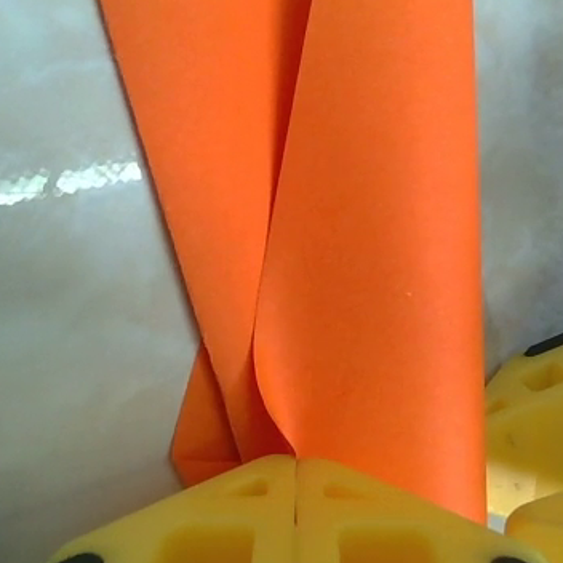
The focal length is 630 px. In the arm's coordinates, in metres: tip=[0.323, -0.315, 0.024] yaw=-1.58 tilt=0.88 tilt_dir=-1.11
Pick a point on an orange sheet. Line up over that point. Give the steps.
Orange sheet: at (299, 90)
Going straight down, the gripper lands at: (260, 473)
Gap right in the image ≈ -0.001 m
Gap up in the image ≈ 0.058 m
Image right, in the arm's axes = (cos(yaw), sin(yaw)) = (cos(-1.58), sin(-1.58)) = (-0.009, -1.000)
Image up, in the arm's axes = (-sin(yaw), cos(yaw)) = (1.000, -0.009)
Move = gap right × image right + gap up × image up = -0.001 × (-0.009, -1.000) + 0.058 × (1.000, -0.009) = (0.058, 0.000) m
Goal = tip + move = (0.323, -0.315) + (0.058, 0.000) = (0.381, -0.315) m
Distance to move = √(0.058² + 0.000²) = 0.058 m
Lined up before the move (within 0.02 m)? 0.058 ≥ 0.02, so no
